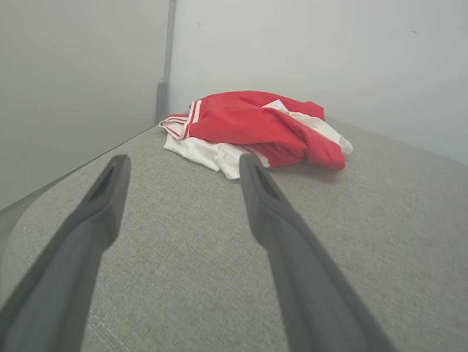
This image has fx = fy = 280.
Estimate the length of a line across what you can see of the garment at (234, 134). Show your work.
Actual size ≈ 21.8 cm
Edges: (166, 140), (330, 127)
Apparent size = √((330 - 166)² + (140 - 127)²) = 165 px
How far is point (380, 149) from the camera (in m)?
0.41
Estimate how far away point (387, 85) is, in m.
0.59
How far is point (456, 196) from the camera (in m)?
0.32
